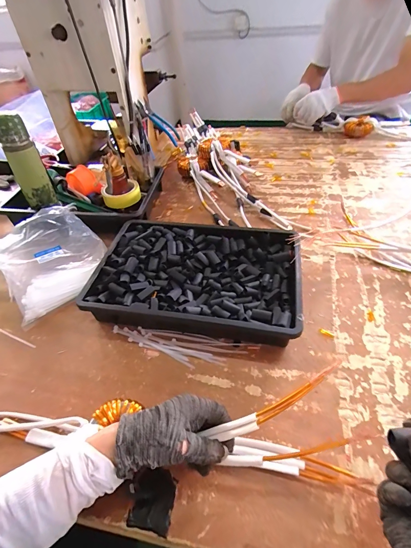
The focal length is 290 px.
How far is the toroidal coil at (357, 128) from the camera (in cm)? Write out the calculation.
Endpoints: (343, 130), (374, 125)
Actual span ≈ 10.8 cm
Span in pixels = √((374 − 343)² + (130 − 125)²) = 31 px
Depth = focal length × actual span / span in pixels = 290 × 10.8 / 31 = 101.0 cm
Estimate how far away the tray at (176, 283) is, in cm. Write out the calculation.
Endpoints: (77, 297), (303, 320)
Actual span ≈ 43.2 cm
Span in pixels = √((303 − 77)² + (320 − 297)²) = 227 px
Depth = focal length × actual span / span in pixels = 290 × 43.2 / 227 = 55.2 cm
